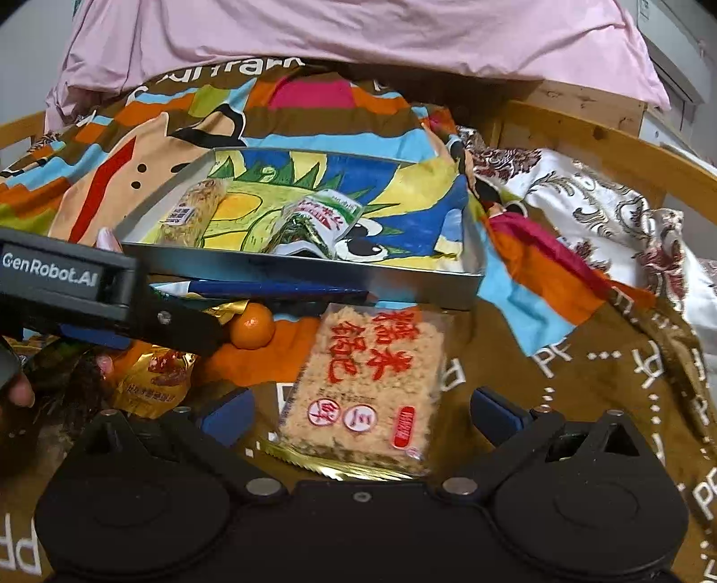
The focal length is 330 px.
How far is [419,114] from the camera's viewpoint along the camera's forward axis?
57.6 centimetres

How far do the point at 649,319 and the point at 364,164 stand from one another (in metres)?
0.37

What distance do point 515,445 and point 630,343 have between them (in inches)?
6.69

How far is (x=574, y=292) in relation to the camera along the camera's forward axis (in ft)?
0.76

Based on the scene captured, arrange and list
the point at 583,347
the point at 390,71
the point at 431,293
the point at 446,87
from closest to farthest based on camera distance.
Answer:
the point at 583,347
the point at 431,293
the point at 390,71
the point at 446,87

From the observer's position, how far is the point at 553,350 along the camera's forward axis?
7.97 inches

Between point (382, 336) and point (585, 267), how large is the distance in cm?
18.5

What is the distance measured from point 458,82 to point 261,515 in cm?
98.1

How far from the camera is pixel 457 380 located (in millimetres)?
172

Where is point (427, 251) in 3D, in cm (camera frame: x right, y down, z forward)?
(6.2, -5.5, 31.1)

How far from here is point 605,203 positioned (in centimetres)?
32.2

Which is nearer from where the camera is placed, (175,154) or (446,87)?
(175,154)

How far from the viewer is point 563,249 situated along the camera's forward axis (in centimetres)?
26.0

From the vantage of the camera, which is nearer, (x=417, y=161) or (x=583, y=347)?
(x=583, y=347)

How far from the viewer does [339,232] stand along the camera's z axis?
312 mm

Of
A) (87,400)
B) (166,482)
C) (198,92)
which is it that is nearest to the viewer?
(166,482)

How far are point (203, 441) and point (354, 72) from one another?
2.391ft

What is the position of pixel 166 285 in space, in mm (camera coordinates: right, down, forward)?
(-143, -17, 215)

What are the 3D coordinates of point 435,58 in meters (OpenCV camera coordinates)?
(0.145, -0.494, 0.514)

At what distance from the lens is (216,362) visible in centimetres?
18.7

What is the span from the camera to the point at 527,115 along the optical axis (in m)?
0.52

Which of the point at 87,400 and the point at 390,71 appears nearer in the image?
the point at 87,400

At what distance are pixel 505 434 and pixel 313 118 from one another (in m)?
0.53
